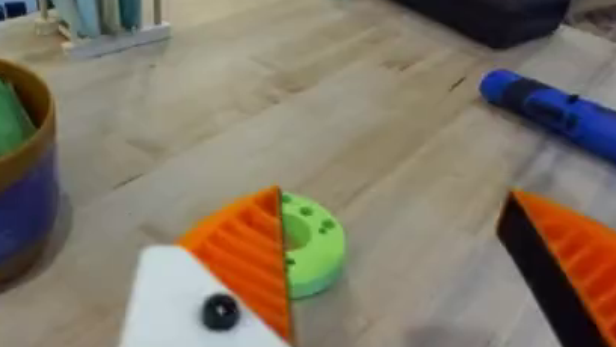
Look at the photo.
1. Guess how far the point at [473, 61] is from the lens.
722mm
2. Please tell me the depth of the point at [44, 162] as seen from the camera.
306mm
3. Looking at this photo, would you say the point at [68, 30] is nearer to the camera than the point at [281, 151]?
No
4. How much extra distance from the camera does the point at [252, 133] have compared with the point at [62, 266]?
161mm
5. Quick check: how far is the point at [313, 0] from the point at [44, 162]?
578mm
6. What is the depth value of the point at [313, 0]?
805mm
7. Estimate how far the point at [473, 61] lies from the point at [281, 151] in the physical scene.
352mm
8. What is the distance between the point at [62, 266] and the point at [252, 133], measured point to point?
217mm
